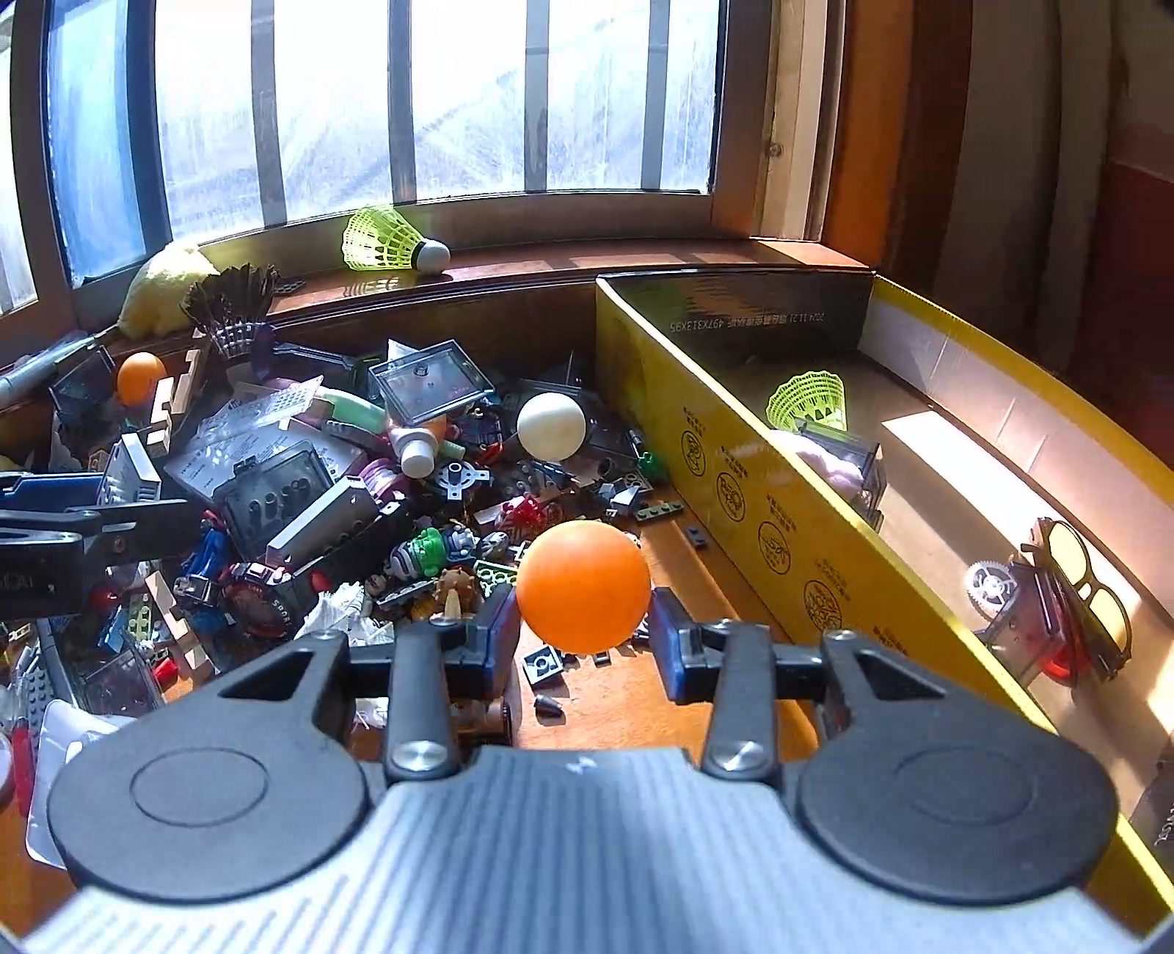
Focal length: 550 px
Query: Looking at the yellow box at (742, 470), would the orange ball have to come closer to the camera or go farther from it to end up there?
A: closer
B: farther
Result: B
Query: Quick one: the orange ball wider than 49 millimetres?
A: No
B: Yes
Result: A
